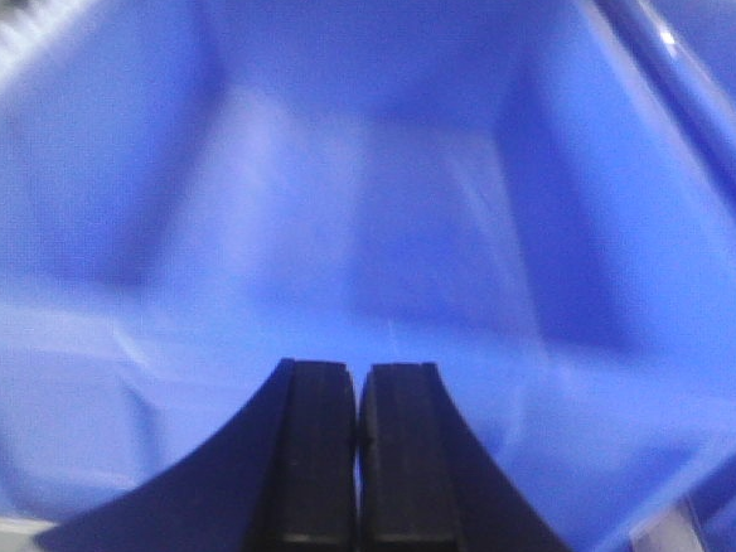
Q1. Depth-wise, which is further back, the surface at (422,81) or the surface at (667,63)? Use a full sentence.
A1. Ranking the surface at (422,81) and the surface at (667,63) by depth, the farther comes out as the surface at (422,81).

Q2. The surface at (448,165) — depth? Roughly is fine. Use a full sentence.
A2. The z-distance from the camera to the surface at (448,165) is 59 centimetres.

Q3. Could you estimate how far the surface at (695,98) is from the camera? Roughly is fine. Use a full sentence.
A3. Measured from the camera, the surface at (695,98) is 39 centimetres away.

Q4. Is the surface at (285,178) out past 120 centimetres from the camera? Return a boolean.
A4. false

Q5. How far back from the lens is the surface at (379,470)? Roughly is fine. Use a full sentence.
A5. Looking through the camera, the surface at (379,470) is about 9 centimetres away.

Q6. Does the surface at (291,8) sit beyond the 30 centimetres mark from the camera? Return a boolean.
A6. true

